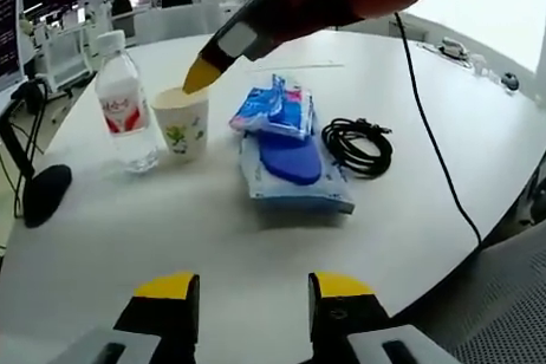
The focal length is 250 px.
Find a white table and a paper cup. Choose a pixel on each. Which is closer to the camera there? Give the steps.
White table: at (223, 239), depth ≈ 22.7 cm
Paper cup: at (181, 119), depth ≈ 27.1 cm
Depths: 22.7 < 27.1
Closer: white table
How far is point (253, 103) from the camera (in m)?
0.381
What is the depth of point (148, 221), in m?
0.241
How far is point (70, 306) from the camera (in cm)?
15.6
